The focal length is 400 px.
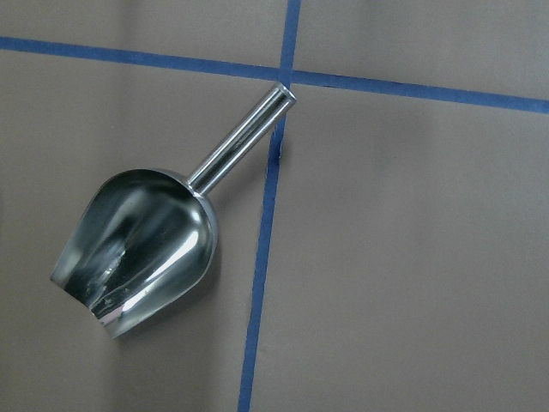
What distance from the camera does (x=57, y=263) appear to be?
30.3cm

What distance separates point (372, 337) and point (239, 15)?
0.281 meters

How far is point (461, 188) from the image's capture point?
0.318 metres

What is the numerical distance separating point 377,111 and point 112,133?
0.212 metres

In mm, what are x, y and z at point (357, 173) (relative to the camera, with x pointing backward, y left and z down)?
(-318, -66, -25)

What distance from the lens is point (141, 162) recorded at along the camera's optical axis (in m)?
0.321

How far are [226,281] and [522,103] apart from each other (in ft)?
0.905

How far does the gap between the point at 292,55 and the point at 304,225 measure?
13.5cm

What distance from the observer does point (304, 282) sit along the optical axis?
1.068 ft

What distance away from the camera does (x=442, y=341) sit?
0.327 meters

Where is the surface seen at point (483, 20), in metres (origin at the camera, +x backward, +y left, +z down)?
(-0.308, -0.162, -0.144)

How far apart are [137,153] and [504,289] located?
0.318 m

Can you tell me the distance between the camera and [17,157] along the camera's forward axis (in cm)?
32.3

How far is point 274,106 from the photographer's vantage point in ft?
0.855

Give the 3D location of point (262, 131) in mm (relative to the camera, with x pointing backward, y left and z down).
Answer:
(-266, 9, -49)

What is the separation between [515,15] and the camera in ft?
1.008

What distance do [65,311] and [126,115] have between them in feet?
0.559

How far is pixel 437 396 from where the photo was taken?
330 mm
